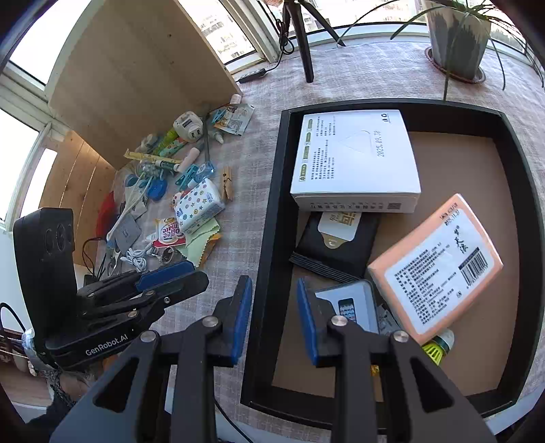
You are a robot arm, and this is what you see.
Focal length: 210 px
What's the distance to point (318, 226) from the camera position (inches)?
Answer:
8.4
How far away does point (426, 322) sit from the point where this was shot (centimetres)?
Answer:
11.7
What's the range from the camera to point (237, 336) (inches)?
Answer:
2.9
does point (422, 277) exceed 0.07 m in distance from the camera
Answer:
yes
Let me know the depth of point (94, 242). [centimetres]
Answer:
50.5
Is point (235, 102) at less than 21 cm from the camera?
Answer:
no
